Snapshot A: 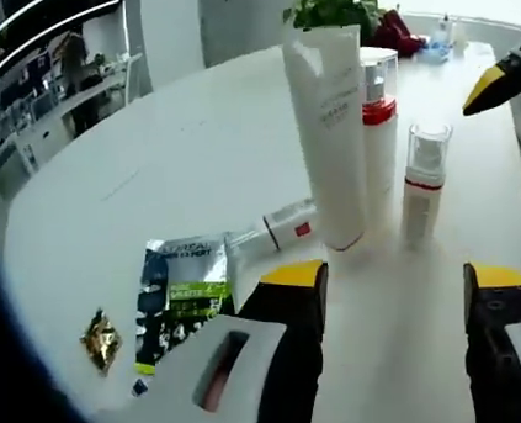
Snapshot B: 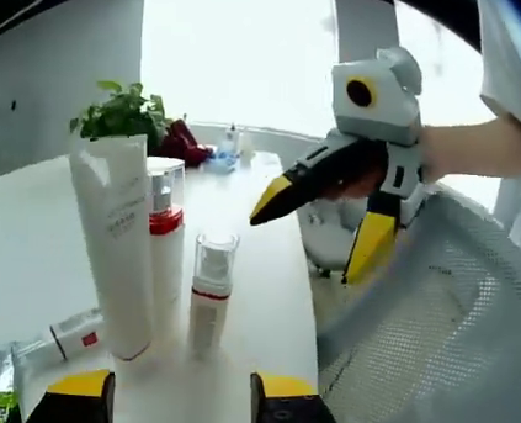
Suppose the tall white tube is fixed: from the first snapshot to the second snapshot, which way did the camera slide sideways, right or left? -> right
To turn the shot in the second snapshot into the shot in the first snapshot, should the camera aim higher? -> no
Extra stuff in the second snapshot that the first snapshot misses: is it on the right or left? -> right
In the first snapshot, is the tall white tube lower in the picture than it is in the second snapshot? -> no
